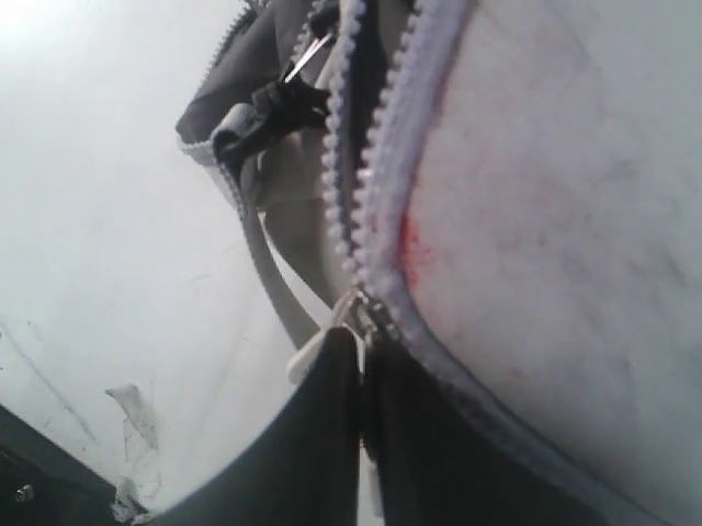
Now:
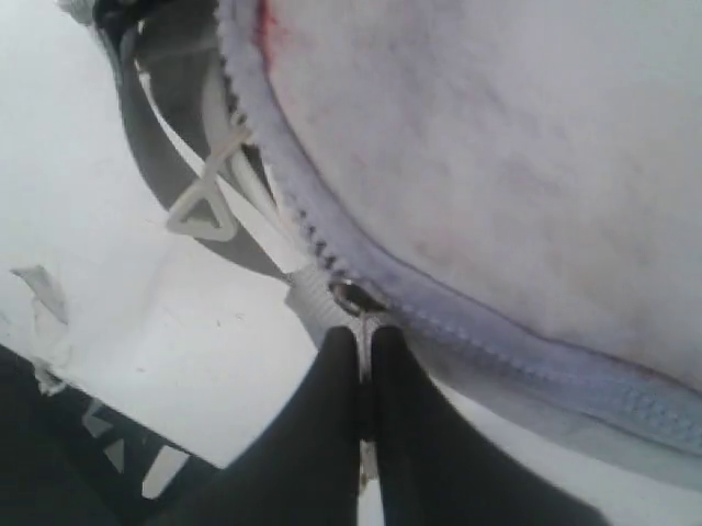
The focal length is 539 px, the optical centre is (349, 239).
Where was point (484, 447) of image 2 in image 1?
on the gripper
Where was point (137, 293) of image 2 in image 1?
[230, 417]
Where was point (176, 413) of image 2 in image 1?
out of view
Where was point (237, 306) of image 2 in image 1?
hidden
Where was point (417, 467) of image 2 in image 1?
on the gripper
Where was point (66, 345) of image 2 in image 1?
[154, 472]
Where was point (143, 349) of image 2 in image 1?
hidden
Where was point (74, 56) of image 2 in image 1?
[177, 177]
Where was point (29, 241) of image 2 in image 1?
[123, 360]
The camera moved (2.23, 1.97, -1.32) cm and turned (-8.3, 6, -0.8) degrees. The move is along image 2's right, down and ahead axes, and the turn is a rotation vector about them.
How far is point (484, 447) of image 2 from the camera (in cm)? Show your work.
In image 1: it moves with the camera, so can't triangulate
Estimated depth ≈ 7.2 cm
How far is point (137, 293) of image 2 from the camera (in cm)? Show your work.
In image 1: (230, 417)
Lens distortion: small
With the camera's turn undone = (230, 417) rotated by (8.3, -6, 0.8) degrees = (173, 336)
Parallax in y = 336 − 293 = 43 px
Pixels from centre = 336 − 239 = 97 px
Depth = (focal length × move down − pixels from centre × move ahead) / parallax = (539 × 1.97 − 97 × (-1.32)) / 43 = (1061.83 − (-128.04)) / 43 = 1189.87 / 43 = 27.7 cm
